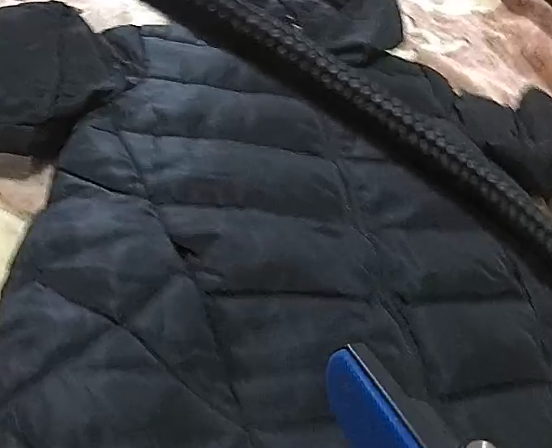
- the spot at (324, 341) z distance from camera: 30.6 cm
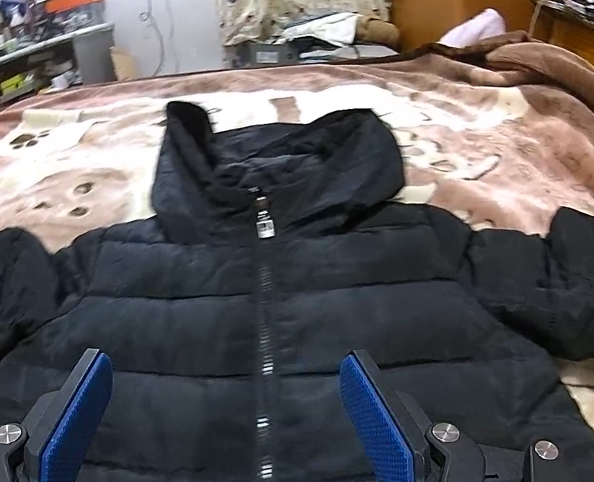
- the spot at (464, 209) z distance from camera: 46.5 cm
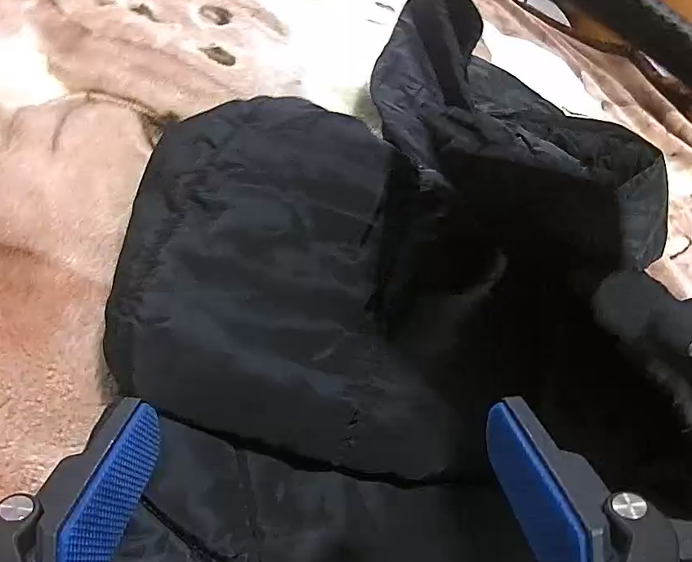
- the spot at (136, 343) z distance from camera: 17.7 cm
